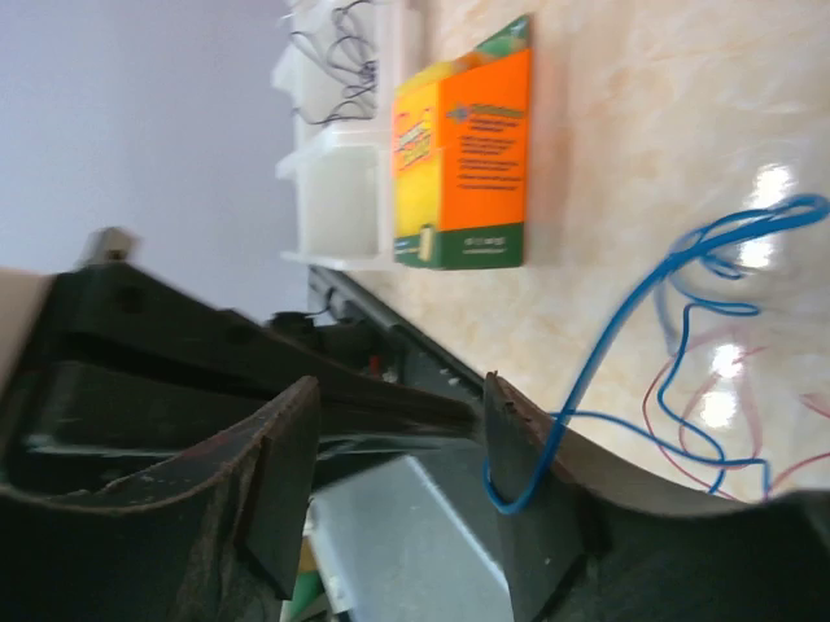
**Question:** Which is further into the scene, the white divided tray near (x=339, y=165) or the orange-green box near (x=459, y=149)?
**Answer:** white divided tray

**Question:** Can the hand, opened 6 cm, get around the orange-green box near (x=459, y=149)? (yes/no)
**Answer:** no

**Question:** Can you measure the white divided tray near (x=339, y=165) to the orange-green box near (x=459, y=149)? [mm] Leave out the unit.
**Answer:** 291

